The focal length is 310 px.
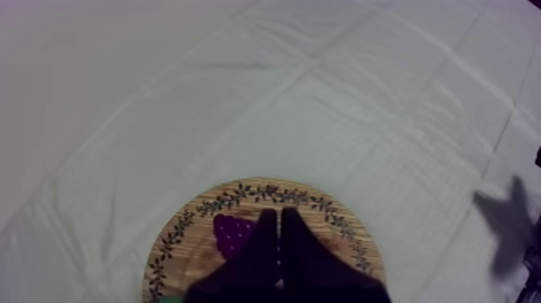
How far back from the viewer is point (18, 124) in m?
0.51

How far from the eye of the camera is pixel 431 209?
40.9 cm

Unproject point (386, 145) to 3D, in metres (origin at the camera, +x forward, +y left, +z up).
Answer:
(0.456, -0.177, 0.013)

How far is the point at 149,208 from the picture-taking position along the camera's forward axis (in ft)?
1.43

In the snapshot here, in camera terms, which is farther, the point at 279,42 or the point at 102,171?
the point at 279,42

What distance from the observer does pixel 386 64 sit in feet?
1.71

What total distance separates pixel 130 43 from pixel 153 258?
437 mm

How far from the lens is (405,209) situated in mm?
413

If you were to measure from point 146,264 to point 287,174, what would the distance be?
0.24 metres

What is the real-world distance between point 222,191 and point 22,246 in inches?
15.50

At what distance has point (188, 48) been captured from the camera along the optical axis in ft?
1.83

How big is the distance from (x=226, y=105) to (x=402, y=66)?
0.32 metres

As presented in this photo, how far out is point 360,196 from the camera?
0.43 m

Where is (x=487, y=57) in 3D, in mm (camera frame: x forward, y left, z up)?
(531, -470, 209)

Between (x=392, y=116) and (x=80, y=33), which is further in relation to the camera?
(x=80, y=33)

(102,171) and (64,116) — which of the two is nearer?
(102,171)

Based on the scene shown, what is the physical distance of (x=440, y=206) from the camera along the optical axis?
410 millimetres

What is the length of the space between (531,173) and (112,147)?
0.75m

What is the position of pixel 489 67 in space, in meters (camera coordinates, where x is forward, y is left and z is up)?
(0.519, -0.463, 0.183)

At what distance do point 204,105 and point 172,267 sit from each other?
0.26 metres

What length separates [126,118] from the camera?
0.50 m

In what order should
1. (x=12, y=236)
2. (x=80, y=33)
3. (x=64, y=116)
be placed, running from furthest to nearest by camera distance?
(x=80, y=33) → (x=64, y=116) → (x=12, y=236)

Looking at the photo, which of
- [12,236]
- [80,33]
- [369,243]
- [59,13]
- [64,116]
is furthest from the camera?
[59,13]
